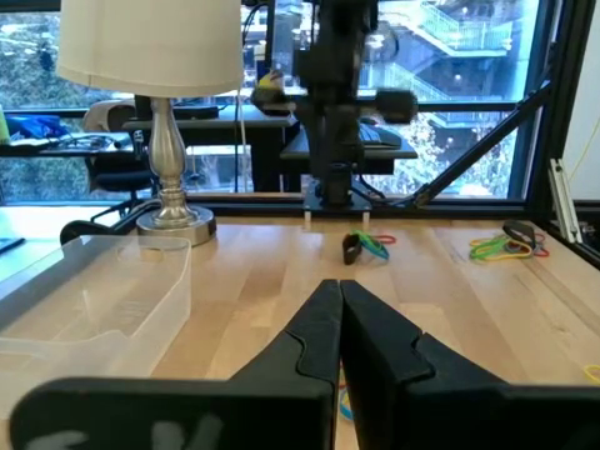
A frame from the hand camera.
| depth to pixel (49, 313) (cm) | 45.0 |
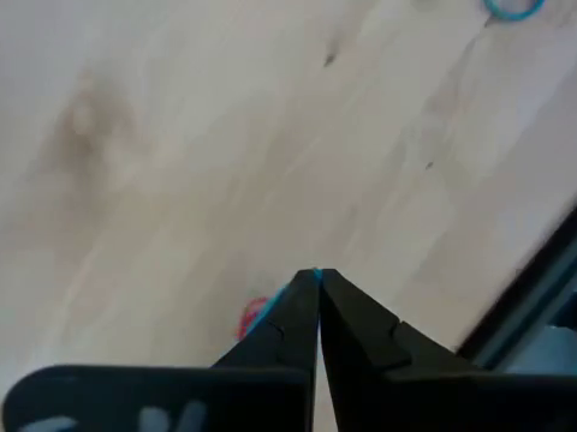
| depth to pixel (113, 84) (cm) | 17.6 |
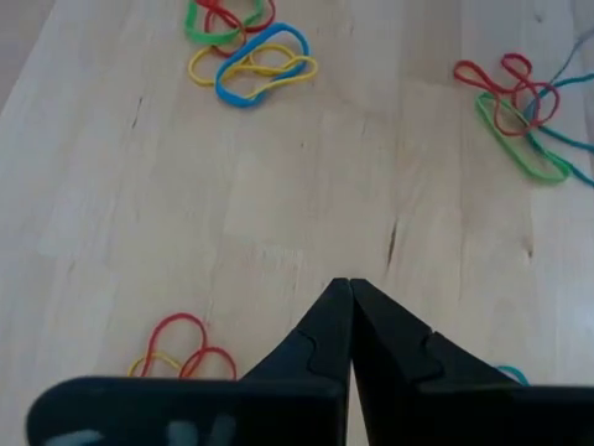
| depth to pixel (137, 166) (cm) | 23.1 |
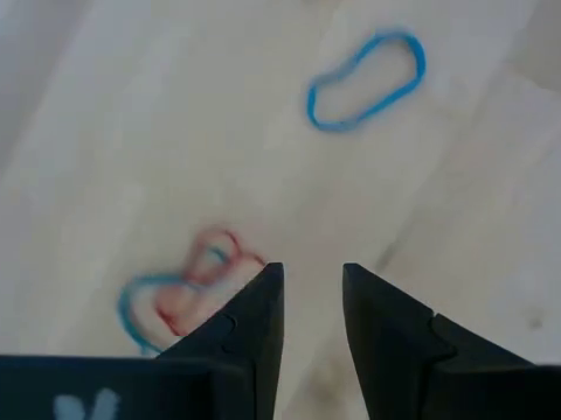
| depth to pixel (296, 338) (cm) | 22.5 |
